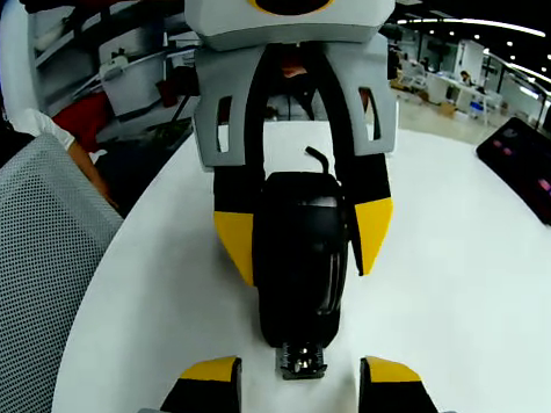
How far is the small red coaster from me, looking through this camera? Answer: I can't find the small red coaster in this picture.
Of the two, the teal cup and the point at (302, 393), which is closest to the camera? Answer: I can't spot any teal cup.
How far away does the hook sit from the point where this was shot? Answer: Depth: 339 mm.
